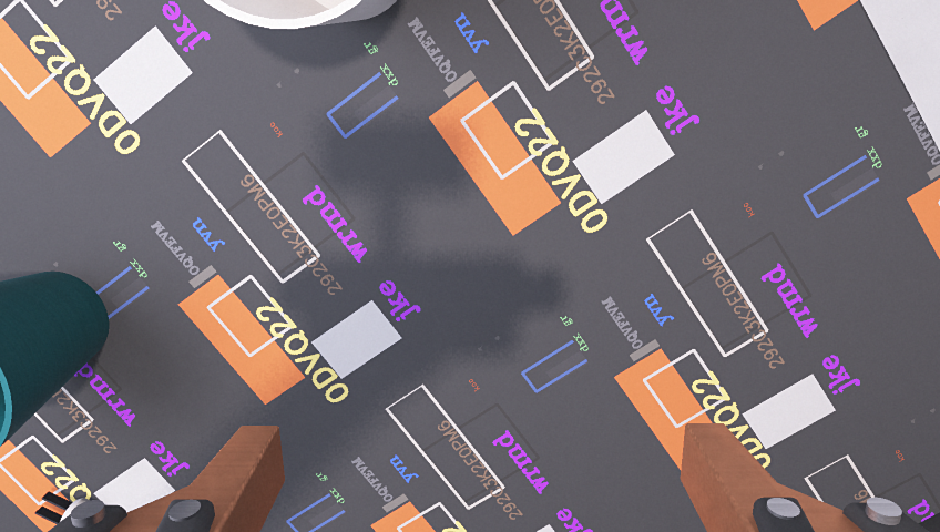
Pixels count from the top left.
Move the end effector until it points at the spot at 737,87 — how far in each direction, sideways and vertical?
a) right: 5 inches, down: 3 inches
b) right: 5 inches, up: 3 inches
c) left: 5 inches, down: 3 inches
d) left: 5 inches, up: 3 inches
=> b)
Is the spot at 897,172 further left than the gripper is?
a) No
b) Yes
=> a)
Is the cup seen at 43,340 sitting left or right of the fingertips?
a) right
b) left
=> b)
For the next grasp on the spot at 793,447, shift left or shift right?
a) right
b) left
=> a)
